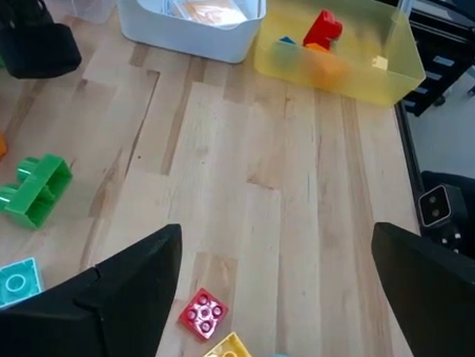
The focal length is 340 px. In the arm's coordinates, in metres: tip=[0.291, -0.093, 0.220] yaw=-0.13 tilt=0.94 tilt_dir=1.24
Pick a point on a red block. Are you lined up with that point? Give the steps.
Red block: at (203, 314)
Spot straight below the gripper: (192, 332)
Offset right in the picture ~ 0.007 m
Offset up in the picture ~ 0.014 m
Picture right, in the arm's axes = (cos(yaw), sin(yaw)) = (cos(-0.13), sin(-0.13)) = (0.992, -0.130)
Picture up, in the arm's axes = (-sin(yaw), cos(yaw)) = (0.130, 0.992)
Move = offset right * picture right + offset up * picture up = 0.007 * (0.992, -0.130) + 0.014 * (0.130, 0.992) = (0.009, 0.013) m
Goal = tip + move = (0.291, -0.093) + (0.009, 0.013) = (0.300, -0.080) m
Distance to move = sqrt(0.009**2 + 0.013**2) = 0.016 m
Lined up (within 0.02 m)? 0.016 < 0.02, so yes
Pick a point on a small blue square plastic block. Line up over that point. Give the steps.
Small blue square plastic block: at (17, 284)
Spot straight below the gripper: (192, 332)
Offset right in the picture ~ -0.144 m
Offset up in the picture ~ 0.027 m
Picture right, in the arm's axes = (cos(yaw), sin(yaw)) = (cos(-0.13), sin(-0.13)) = (0.992, -0.130)
Picture up, in the arm's axes = (-sin(yaw), cos(yaw)) = (0.130, 0.992)
Move = offset right * picture right + offset up * picture up = -0.144 * (0.992, -0.130) + 0.027 * (0.130, 0.992) = (-0.139, 0.046) m
Goal = tip + move = (0.291, -0.093) + (-0.139, 0.046) = (0.152, -0.047) m
Distance to move = sqrt((-0.139)**2 + 0.046**2) = 0.146 m
Already lined up (within 0.02 m)? 0.146 >= 0.02, so no
